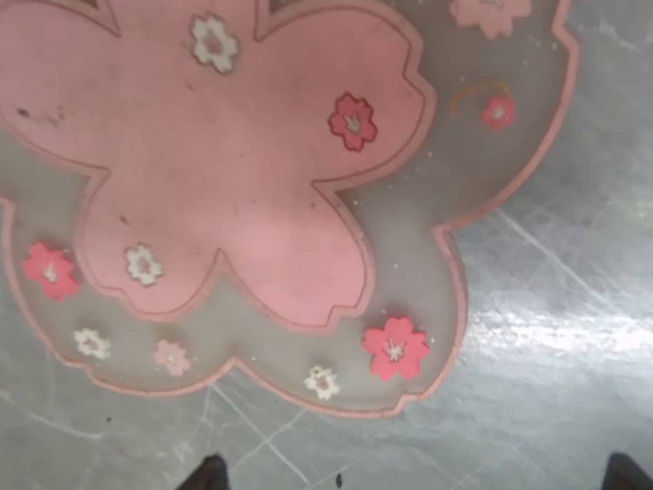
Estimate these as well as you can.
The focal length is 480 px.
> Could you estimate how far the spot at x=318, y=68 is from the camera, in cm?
10.0 centimeters
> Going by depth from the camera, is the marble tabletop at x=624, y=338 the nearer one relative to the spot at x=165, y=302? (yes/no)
yes
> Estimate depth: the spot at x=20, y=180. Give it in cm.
13.5 centimeters
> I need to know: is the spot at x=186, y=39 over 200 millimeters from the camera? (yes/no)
no
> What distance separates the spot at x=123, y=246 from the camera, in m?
0.135 meters
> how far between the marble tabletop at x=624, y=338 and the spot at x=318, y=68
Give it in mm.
92 millimeters
